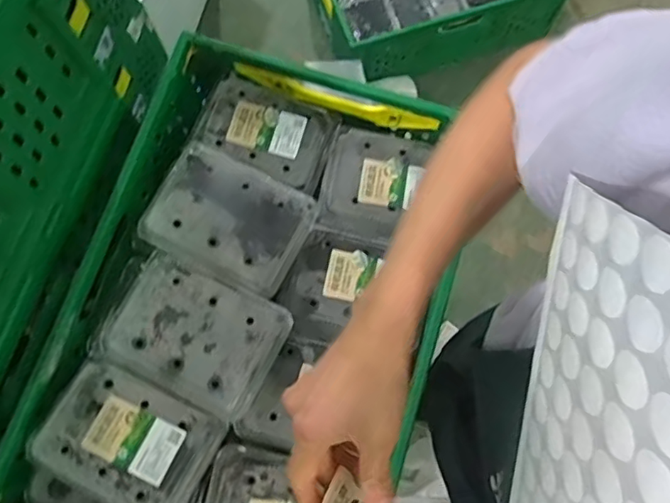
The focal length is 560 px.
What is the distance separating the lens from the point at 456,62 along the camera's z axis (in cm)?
147.3

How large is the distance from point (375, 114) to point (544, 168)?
423mm

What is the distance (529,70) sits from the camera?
34.6 cm

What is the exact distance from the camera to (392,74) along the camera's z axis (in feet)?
4.734

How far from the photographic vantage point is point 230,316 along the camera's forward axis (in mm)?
586

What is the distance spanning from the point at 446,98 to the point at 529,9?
29.4 cm

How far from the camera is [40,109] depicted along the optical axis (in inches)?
20.83

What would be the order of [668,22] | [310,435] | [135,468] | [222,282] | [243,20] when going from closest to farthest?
[668,22] < [310,435] < [135,468] < [222,282] < [243,20]

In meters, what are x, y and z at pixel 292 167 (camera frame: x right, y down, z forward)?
(-0.052, -0.103, 0.685)

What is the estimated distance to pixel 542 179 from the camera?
0.314m

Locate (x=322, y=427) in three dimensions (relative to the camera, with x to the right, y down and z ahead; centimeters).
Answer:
(-0.7, 10.1, 32.3)

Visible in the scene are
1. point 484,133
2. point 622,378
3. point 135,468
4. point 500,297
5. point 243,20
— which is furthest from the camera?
point 243,20

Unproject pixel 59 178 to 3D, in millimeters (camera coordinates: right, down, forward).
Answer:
(-288, -76, 587)

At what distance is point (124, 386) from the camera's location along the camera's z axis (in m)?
0.577

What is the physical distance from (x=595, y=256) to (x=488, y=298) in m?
1.185

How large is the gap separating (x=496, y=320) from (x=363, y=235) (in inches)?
10.27

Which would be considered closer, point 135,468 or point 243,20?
point 135,468

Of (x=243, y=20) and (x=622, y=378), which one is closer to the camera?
(x=622, y=378)

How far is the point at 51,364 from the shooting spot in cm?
59.1

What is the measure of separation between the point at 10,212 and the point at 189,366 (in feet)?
0.746

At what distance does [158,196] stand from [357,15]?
917mm

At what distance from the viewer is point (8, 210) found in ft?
1.757

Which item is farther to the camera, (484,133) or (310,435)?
(484,133)
